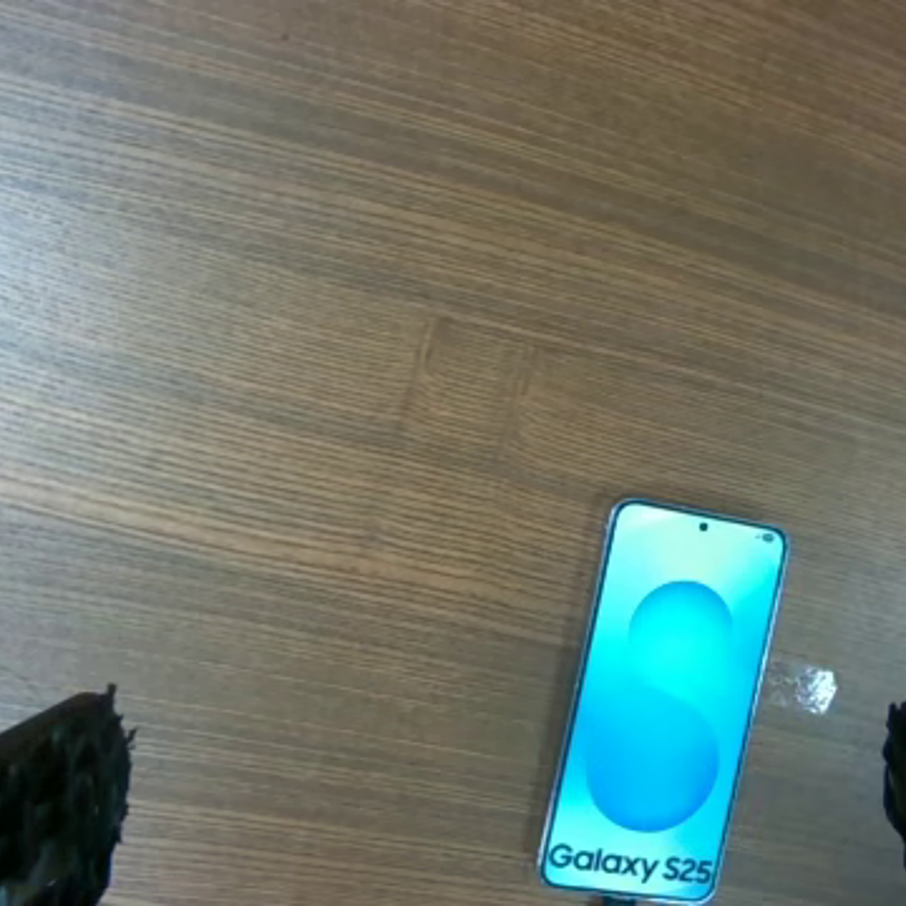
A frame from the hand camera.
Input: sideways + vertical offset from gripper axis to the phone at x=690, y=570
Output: right 62 mm; down 98 mm
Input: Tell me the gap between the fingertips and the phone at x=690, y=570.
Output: 215 mm
